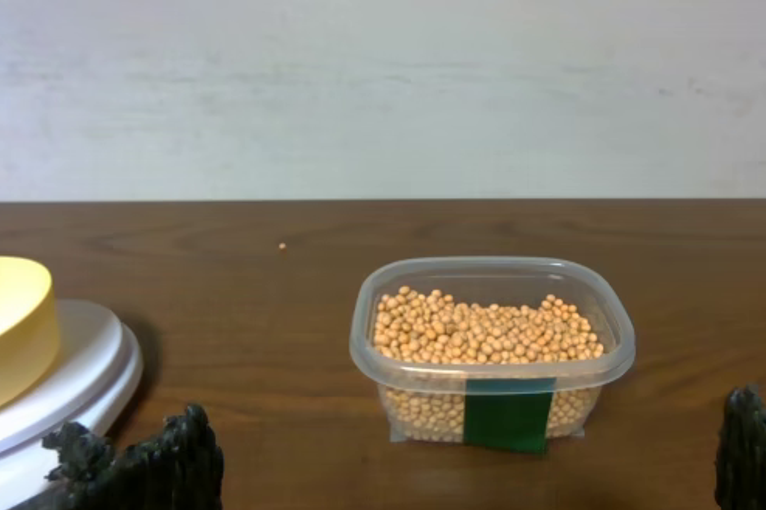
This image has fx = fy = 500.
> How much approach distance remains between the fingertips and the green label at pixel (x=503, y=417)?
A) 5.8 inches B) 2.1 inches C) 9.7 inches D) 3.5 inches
A) 5.8 inches
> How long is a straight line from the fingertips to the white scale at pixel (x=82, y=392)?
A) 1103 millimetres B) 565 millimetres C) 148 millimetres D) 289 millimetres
D) 289 millimetres
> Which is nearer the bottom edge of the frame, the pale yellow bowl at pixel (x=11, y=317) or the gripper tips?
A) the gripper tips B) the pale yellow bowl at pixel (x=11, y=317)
A) the gripper tips
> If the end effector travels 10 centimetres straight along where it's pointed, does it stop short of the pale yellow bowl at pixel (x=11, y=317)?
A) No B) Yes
B) Yes
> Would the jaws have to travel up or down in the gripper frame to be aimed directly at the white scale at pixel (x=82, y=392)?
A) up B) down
B) down
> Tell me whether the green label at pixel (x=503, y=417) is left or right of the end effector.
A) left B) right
B) right
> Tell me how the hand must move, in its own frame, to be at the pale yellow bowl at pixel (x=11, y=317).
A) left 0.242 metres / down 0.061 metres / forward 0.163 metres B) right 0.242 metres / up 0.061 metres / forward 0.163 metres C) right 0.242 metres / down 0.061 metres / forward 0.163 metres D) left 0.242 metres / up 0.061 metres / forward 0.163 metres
A) left 0.242 metres / down 0.061 metres / forward 0.163 metres
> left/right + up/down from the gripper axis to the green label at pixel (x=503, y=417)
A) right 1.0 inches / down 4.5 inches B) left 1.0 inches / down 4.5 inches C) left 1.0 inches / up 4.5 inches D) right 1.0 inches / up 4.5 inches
A) right 1.0 inches / down 4.5 inches
